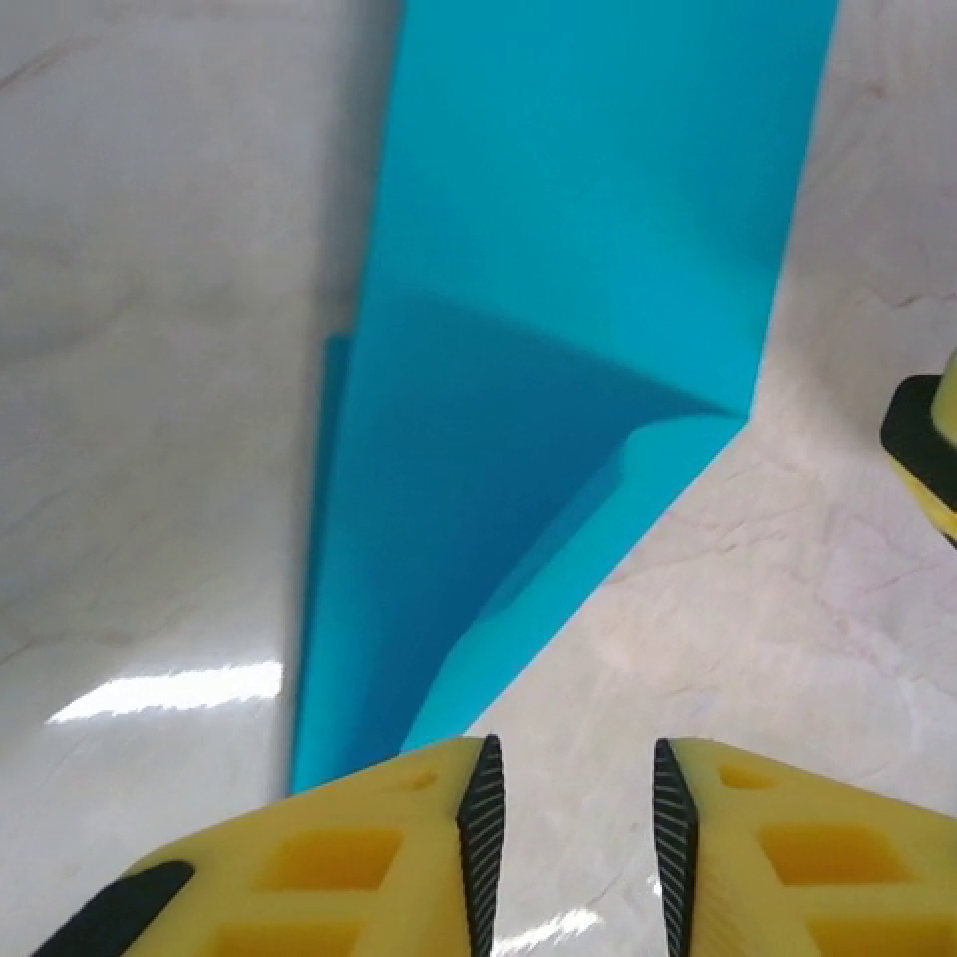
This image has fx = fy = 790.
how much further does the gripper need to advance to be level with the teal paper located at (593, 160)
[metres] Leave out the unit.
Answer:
0.082
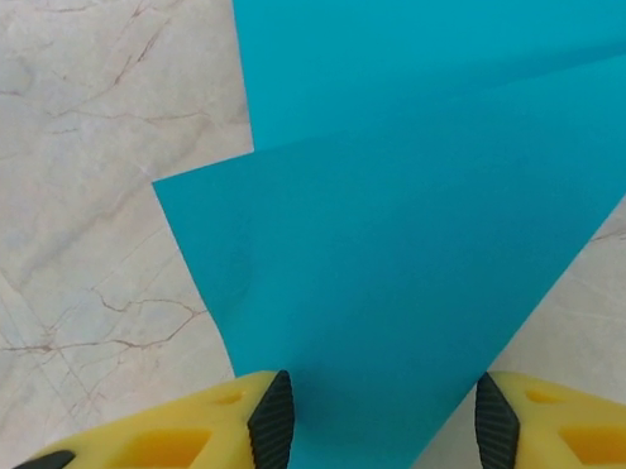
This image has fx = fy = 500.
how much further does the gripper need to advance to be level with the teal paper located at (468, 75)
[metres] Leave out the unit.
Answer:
0.050
